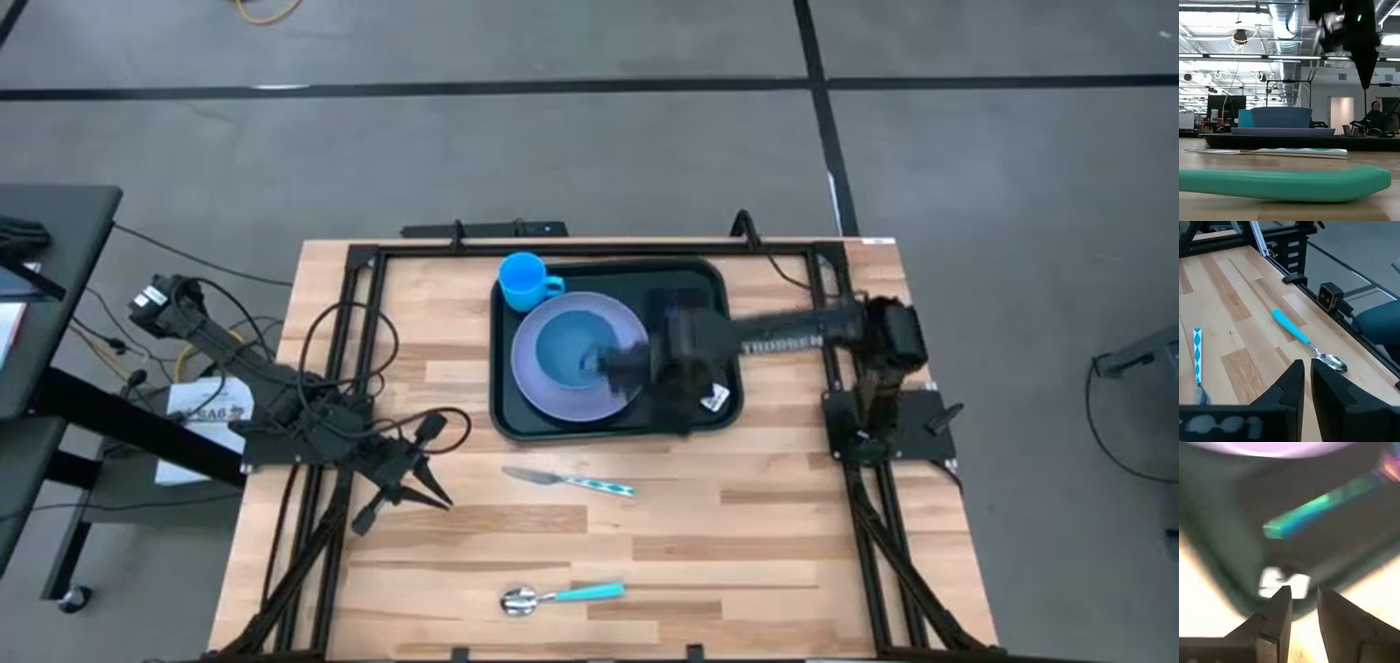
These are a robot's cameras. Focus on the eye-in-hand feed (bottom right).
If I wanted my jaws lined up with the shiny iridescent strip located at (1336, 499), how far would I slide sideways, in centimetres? right 4.6
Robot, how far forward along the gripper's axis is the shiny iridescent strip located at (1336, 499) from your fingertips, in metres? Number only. 0.139
